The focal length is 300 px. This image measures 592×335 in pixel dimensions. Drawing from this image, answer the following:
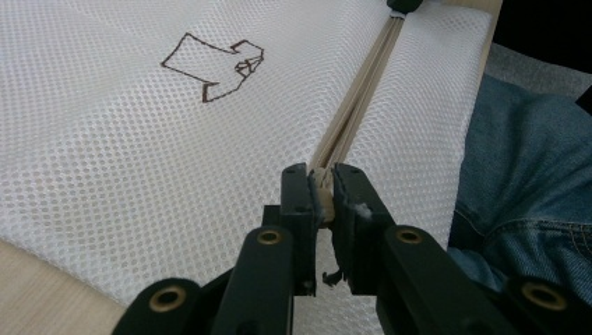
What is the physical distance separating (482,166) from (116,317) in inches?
11.86

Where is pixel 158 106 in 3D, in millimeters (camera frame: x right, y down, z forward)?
(-81, -36, 179)

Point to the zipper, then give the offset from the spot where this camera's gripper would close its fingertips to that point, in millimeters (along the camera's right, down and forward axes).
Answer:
(359, 98), offset (33, -52, 88)

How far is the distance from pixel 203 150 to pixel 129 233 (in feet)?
0.18

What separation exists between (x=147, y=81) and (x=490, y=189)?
293mm

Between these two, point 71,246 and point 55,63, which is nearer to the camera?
point 71,246

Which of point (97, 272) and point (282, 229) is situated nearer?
point (282, 229)

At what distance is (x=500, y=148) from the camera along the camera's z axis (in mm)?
279

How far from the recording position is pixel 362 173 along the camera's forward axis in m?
0.10

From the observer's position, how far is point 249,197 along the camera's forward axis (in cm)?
15.8

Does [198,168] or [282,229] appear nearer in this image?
[282,229]

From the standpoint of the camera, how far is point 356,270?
77 mm

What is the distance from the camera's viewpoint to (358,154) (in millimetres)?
179

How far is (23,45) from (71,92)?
53mm

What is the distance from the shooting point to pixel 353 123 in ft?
0.62

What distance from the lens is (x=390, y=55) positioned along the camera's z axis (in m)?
0.22

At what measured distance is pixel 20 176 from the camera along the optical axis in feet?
0.49

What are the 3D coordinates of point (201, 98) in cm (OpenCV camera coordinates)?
(-5.7, -4.2, 18.6)
